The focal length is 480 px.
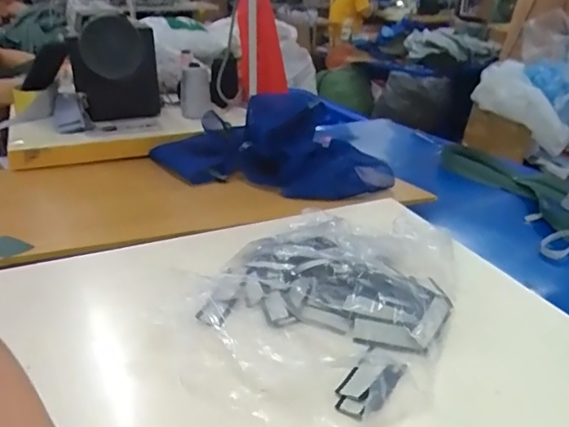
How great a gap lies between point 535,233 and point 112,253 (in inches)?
25.28

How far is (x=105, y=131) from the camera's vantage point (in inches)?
39.28

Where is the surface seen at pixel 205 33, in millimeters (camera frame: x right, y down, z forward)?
(-349, -800, 2131)

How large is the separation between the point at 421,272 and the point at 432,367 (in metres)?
0.129

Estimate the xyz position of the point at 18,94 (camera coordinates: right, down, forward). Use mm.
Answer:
(-597, -268, 1074)

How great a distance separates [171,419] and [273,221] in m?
0.326

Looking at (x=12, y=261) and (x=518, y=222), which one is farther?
(x=518, y=222)

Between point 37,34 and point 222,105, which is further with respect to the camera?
point 37,34

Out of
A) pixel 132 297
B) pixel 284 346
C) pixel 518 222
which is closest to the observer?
pixel 284 346

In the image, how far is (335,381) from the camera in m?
0.393

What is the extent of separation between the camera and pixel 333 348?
427 millimetres

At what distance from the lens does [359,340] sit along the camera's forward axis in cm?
43.6

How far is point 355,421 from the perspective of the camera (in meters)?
0.367

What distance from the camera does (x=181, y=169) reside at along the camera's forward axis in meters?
0.901

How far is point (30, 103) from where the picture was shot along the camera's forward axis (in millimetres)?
1091

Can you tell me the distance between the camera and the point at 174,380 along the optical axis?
0.399 metres

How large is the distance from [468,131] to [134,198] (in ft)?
6.302

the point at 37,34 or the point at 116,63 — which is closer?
the point at 116,63

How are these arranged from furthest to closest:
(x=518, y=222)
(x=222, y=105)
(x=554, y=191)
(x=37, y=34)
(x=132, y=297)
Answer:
(x=37, y=34) > (x=222, y=105) > (x=554, y=191) > (x=518, y=222) > (x=132, y=297)

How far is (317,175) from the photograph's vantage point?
0.792 metres

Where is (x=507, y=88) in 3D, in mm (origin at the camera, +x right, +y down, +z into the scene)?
(858, -482, 1868)

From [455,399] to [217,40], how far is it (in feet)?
6.791

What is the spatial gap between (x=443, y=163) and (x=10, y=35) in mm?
1647
